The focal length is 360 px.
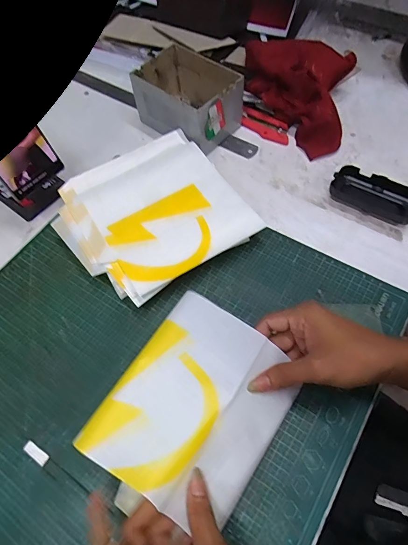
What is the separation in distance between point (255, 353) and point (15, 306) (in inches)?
11.69

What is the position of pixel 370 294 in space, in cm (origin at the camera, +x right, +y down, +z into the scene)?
(19.5, 2.5, 42.7)

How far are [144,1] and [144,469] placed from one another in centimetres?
94.7

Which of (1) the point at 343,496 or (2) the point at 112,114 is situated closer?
(1) the point at 343,496

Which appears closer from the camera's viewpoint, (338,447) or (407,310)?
(338,447)

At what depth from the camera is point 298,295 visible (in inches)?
17.04

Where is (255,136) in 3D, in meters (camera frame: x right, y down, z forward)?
(0.082, -0.217, 0.581)

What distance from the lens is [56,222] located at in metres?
0.471

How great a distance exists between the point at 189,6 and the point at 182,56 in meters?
0.318

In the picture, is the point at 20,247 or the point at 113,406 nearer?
the point at 113,406

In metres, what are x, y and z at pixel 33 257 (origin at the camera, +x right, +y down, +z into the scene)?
(-0.225, -0.019, 0.481)

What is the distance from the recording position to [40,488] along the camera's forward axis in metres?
0.352

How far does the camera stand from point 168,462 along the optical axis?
0.311 metres

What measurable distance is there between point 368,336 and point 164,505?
22.8 centimetres

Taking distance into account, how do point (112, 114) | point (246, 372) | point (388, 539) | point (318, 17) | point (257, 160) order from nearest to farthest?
1. point (246, 372)
2. point (388, 539)
3. point (257, 160)
4. point (112, 114)
5. point (318, 17)

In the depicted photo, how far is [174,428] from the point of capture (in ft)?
1.055

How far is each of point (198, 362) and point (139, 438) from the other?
3.26 inches

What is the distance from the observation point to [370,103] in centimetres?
61.7

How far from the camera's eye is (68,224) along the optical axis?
1.530ft

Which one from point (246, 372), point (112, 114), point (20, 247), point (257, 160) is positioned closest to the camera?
point (246, 372)

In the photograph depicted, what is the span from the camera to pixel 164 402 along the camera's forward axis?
33.0 cm

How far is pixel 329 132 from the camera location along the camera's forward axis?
21.64 inches

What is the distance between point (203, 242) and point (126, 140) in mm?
268
